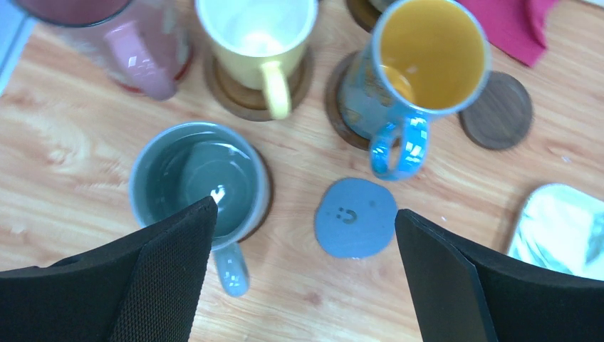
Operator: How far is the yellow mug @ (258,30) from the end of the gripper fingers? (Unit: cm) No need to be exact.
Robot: roughly 21cm
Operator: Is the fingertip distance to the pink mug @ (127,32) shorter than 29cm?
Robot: yes
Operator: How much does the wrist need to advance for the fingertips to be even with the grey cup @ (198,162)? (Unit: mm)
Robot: roughly 115mm
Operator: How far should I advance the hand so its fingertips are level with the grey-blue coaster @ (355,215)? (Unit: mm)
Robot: roughly 90mm
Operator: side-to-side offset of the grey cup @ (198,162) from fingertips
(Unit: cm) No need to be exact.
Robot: 11cm left
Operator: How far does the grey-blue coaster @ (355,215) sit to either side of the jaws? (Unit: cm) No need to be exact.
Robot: 5cm right
